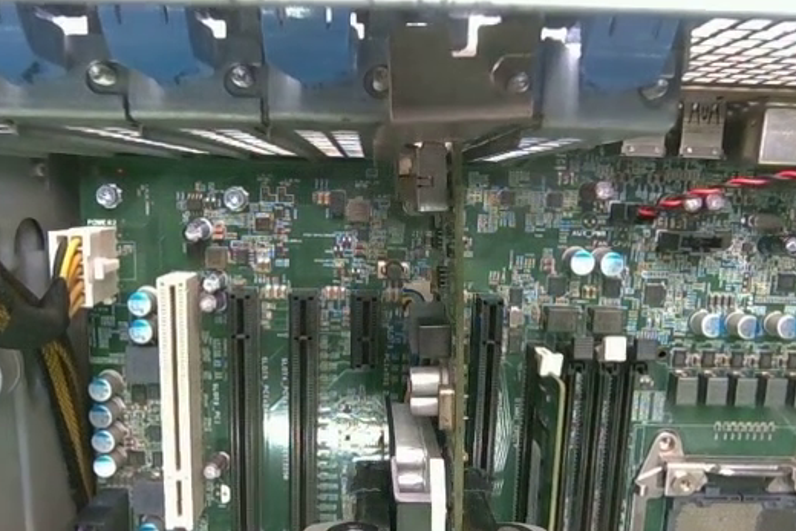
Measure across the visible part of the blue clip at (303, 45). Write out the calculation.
Real size: about 1.2 cm
Edge pixels: (265, 45), (358, 45)
Size in the image = 358 - 265 = 93 px
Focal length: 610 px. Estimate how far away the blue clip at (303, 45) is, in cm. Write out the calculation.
Distance = focal length * real size / size in the image = 610 * 1.2 / 93 = 7.9 cm
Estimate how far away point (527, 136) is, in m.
0.10
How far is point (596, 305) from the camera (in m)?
0.21
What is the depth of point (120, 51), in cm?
7.7
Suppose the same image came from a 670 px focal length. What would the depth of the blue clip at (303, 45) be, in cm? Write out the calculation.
Distance = focal length * real size / size in the image = 670 * 1.2 / 93 = 8.6 cm
